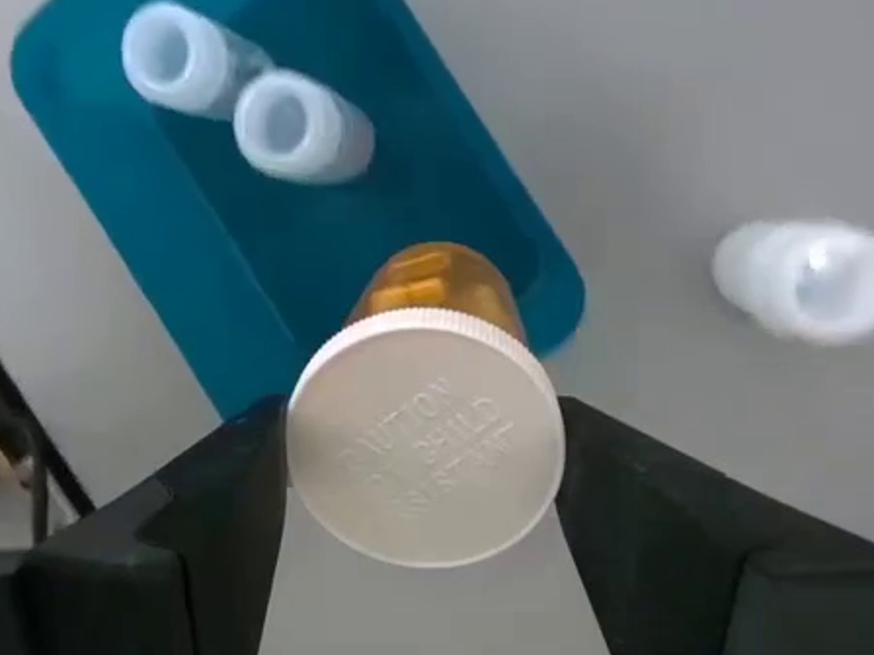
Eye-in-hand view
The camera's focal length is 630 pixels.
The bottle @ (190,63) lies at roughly 21 cm from the camera.
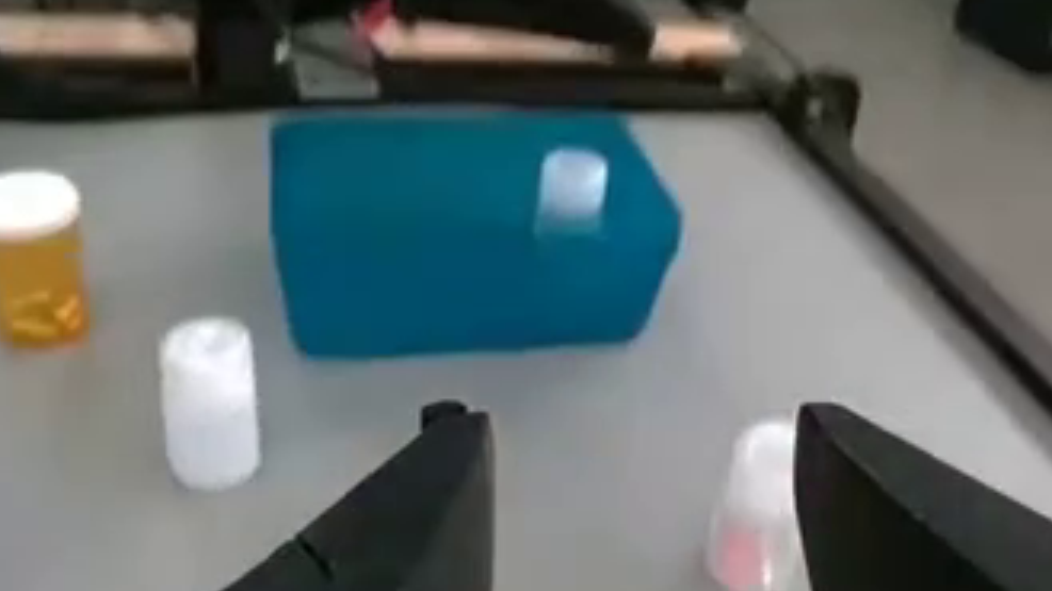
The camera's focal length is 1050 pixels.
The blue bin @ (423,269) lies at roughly 47 cm from the camera.
